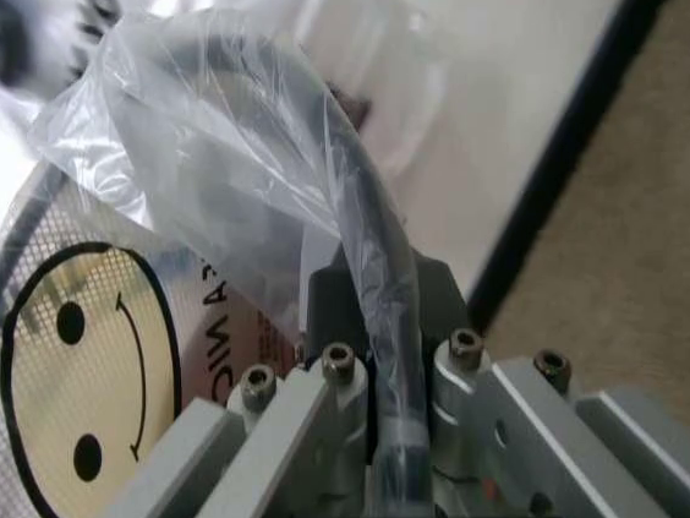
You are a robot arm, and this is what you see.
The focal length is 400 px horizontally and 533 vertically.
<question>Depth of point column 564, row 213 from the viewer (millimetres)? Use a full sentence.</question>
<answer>From the look of it, point column 564, row 213 is 472 millimetres from the camera.</answer>
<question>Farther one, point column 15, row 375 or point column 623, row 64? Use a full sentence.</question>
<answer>Measured from the camera, the farther of point column 15, row 375 and point column 623, row 64 is point column 623, row 64.</answer>
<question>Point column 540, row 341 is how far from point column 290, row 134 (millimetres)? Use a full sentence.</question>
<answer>As the crow flies, point column 290, row 134 to point column 540, row 341 is 431 millimetres.</answer>
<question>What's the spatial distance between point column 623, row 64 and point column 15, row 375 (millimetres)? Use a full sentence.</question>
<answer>Between point column 623, row 64 and point column 15, row 375, the distance is 551 millimetres.</answer>
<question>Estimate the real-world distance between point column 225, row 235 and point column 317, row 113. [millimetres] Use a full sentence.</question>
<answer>As the crow flies, point column 225, row 235 to point column 317, row 113 is 62 millimetres.</answer>
